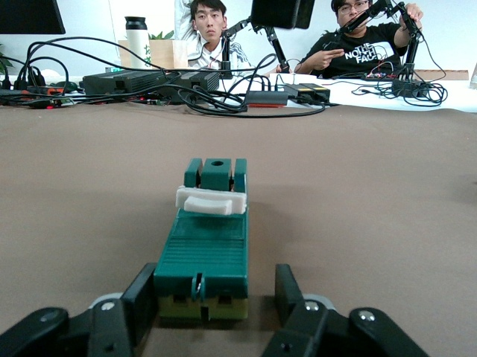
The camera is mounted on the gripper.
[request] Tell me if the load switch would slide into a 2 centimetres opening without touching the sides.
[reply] No.
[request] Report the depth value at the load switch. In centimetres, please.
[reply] It's 14.8 centimetres away.
